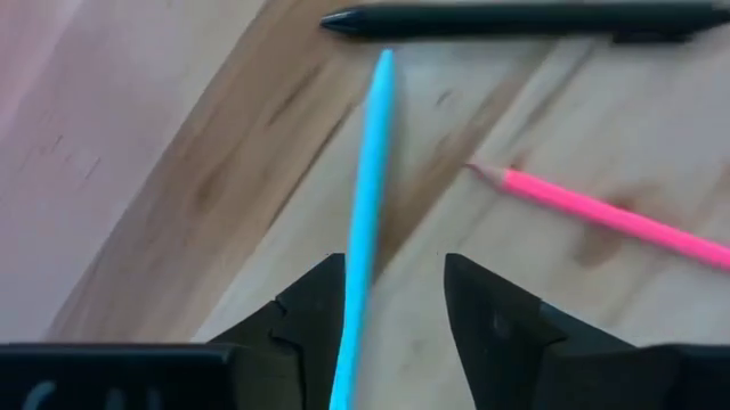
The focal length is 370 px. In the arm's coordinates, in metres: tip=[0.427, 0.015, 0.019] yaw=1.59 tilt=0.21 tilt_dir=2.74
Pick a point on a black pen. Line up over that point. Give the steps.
Black pen: pixel (525, 21)
Where the gripper would land: (387, 246)
Gap right in the image: about 0.047 m
Gap up in the image: about 0.080 m
Image right, in the arm's axes = (cos(yaw), sin(yaw)) = (cos(1.59), sin(1.59)) = (-0.019, 1.000)
Image up, in the arm's axes = (-sin(yaw), cos(yaw)) = (-1.000, -0.019)
Move = gap right * image right + gap up * image up = 0.047 * (-0.019, 1.000) + 0.080 * (-1.000, -0.019) = (-0.081, 0.045) m
Target = tip + move = (0.427, 0.015) + (-0.081, 0.045) = (0.346, 0.060) m
Length of the move = sqrt((-0.081)^2 + 0.045^2) = 0.093 m
Lined up already (within 0.02 m)? 0.093 >= 0.02, so no
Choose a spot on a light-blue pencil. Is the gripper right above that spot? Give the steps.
Light-blue pencil: pixel (367, 205)
Where the gripper would land: (387, 246)
Gap right in the image: about -0.008 m
Gap up in the image: about 0.016 m
Image right, in the arm's axes = (cos(yaw), sin(yaw)) = (cos(1.59), sin(1.59)) = (-0.019, 1.000)
Image up, in the arm's axes = (-sin(yaw), cos(yaw)) = (-1.000, -0.019)
Move = gap right * image right + gap up * image up = -0.008 * (-0.019, 1.000) + 0.016 * (-1.000, -0.019) = (-0.016, -0.008) m
Target = tip + move = (0.427, 0.015) + (-0.016, -0.008) = (0.411, 0.007) m
Length of the move = sqrt((-0.016)^2 + (-0.008)^2) = 0.018 m
Lined up (within 0.02 m)? 0.018 < 0.02, so yes
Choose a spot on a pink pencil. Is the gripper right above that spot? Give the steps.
Pink pencil: pixel (603, 214)
Where the gripper would land: (387, 246)
Gap right in the image: about 0.083 m
Gap up in the image: about 0.011 m
Image right, in the arm's axes = (cos(yaw), sin(yaw)) = (cos(1.59), sin(1.59)) = (-0.019, 1.000)
Image up, in the arm's axes = (-sin(yaw), cos(yaw)) = (-1.000, -0.019)
Move = gap right * image right + gap up * image up = 0.083 * (-0.019, 1.000) + 0.011 * (-1.000, -0.019) = (-0.013, 0.083) m
Target = tip + move = (0.427, 0.015) + (-0.013, 0.083) = (0.414, 0.098) m
Length of the move = sqrt((-0.013)^2 + 0.083^2) = 0.084 m
Lined up (within 0.02 m)? 0.084 >= 0.02, so no
